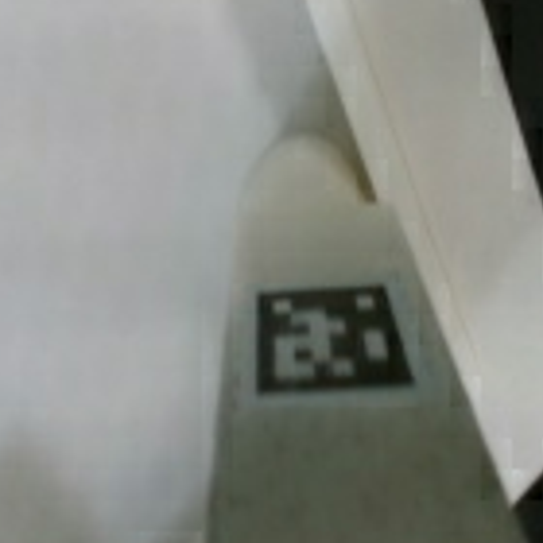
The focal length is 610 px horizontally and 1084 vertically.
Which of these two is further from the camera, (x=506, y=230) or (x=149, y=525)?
(x=149, y=525)

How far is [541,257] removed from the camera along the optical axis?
12.3 cm

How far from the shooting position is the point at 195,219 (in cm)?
15.0

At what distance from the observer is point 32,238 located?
0.150 metres

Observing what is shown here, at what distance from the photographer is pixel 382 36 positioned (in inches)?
4.53

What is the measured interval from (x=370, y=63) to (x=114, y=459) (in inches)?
3.52

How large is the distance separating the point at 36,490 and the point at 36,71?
0.061 m

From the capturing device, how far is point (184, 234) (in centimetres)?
15.0

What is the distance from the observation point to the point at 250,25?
5.58 inches

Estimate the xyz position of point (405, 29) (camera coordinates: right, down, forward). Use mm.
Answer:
(25, -26, 115)

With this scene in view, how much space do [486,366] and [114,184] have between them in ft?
0.290

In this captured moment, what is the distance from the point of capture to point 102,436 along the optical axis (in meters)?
0.160

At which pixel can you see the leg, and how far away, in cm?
(459, 188), 12.0 cm

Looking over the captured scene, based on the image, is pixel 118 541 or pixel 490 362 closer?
pixel 490 362

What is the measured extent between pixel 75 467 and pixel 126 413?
1.6 cm

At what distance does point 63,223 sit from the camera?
0.491 ft

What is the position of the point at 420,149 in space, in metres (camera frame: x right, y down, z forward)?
(0.029, -0.014, 0.119)

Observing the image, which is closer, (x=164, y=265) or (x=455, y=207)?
(x=455, y=207)
